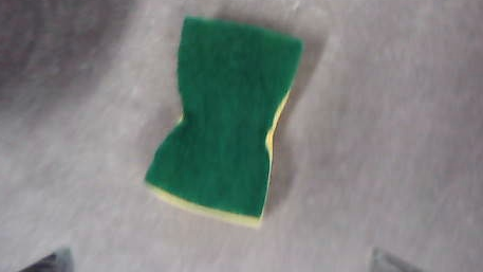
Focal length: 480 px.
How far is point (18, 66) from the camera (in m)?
0.308
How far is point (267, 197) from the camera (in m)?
0.280
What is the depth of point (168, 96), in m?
0.293
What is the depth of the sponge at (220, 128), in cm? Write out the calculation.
Actual size ≈ 10.1 cm
Edge pixels: (200, 212), (245, 25)
Size in pixels = √((245 − 200)² + (212 − 25)²) = 192 px
Distance = focal length × actual size / size in pixels = 480 × 10.1 / 192 = 25.2 cm
